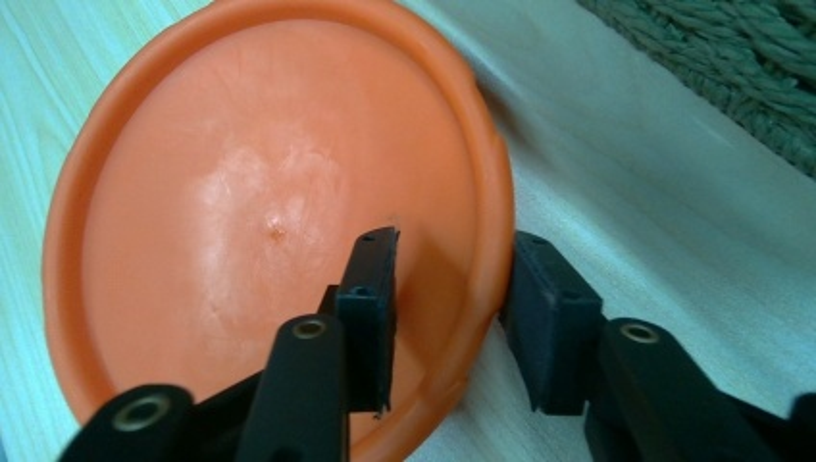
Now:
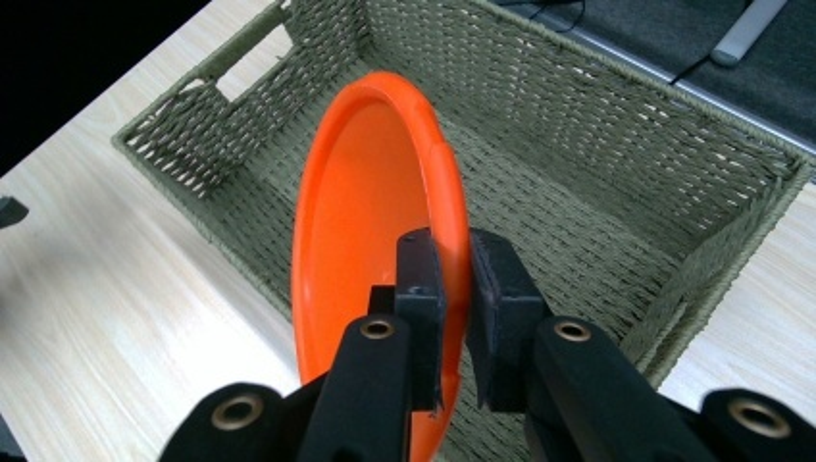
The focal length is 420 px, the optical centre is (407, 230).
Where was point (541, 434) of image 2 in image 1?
on the gripper
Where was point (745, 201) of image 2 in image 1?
out of view
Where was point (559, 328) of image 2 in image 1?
on the gripper
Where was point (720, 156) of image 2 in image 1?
out of view
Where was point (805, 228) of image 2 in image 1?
out of view
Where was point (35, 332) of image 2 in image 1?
out of view
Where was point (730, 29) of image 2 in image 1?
out of view
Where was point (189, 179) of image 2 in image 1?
out of view
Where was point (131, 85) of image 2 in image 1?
out of view
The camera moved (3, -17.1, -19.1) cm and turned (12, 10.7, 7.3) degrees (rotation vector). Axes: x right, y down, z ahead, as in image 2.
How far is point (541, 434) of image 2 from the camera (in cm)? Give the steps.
Match in image 1: it moves with the camera, so can't triangulate
Depth by eye ≈ 6.8 cm
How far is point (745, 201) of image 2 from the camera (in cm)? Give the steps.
Match in image 1: out of view, so can't triangulate
Depth by eye ≈ 27.8 cm
